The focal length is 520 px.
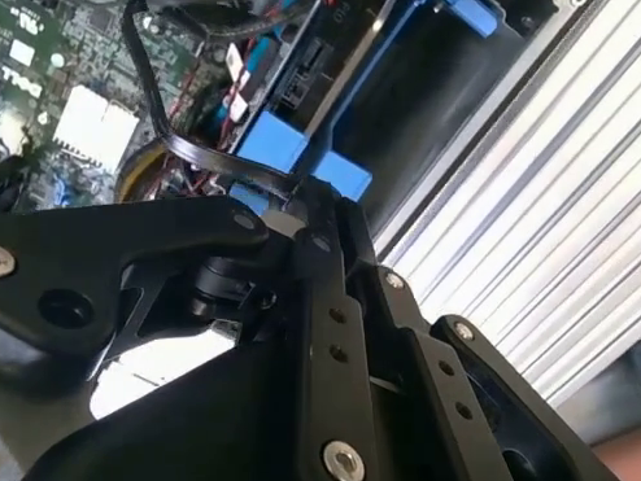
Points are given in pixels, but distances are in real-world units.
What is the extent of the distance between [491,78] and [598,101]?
204 millimetres

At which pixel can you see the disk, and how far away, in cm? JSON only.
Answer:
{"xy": [323, 93], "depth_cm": 19.5}

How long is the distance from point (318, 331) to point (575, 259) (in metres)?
0.374

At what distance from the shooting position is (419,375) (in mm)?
91

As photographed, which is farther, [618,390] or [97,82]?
[618,390]

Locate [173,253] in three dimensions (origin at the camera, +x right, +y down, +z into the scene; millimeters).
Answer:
(-27, 2, 94)

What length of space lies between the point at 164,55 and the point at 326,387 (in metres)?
0.291

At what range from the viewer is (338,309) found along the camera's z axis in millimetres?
96

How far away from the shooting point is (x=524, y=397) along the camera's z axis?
10.3 cm

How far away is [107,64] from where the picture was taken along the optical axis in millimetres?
317

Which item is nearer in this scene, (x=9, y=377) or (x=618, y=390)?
(x=9, y=377)

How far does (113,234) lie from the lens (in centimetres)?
8.7

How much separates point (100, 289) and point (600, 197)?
1.270ft

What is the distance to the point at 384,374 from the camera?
103mm

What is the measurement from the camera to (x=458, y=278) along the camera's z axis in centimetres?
41.6

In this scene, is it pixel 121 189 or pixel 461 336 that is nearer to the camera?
pixel 461 336

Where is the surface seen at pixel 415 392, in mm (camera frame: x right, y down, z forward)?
(17, 26, 90)

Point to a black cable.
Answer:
(174,139)

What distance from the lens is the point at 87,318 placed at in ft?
0.235
